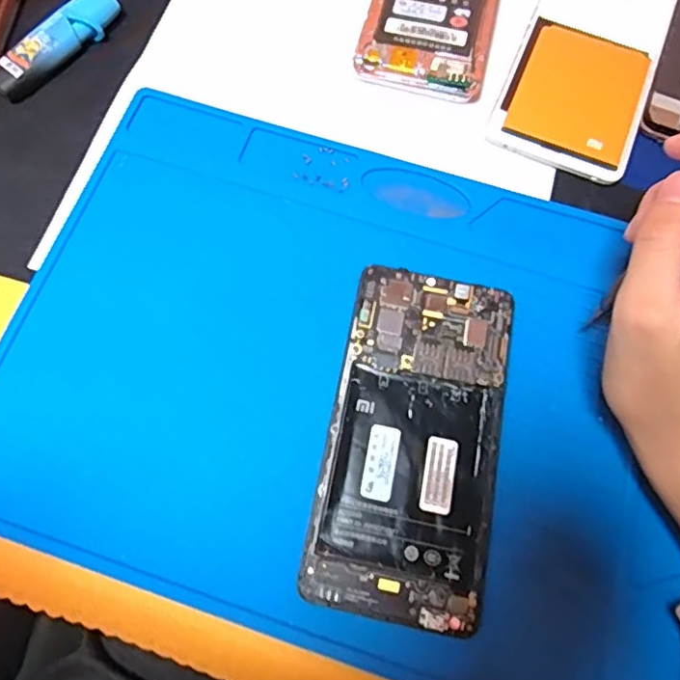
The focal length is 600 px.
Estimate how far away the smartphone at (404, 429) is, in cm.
26.3
